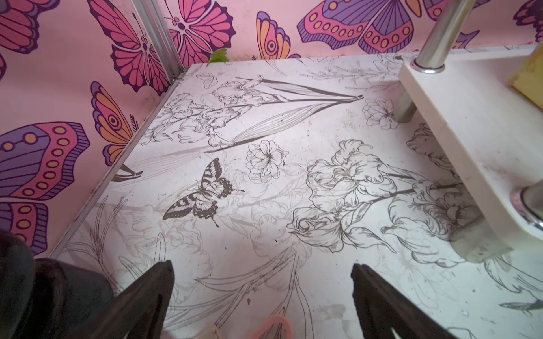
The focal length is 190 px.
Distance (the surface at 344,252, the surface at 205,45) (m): 0.47
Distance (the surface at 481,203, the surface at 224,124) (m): 0.27
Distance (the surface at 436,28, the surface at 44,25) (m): 0.46
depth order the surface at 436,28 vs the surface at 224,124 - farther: surface at 224,124
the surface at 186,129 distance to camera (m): 0.29
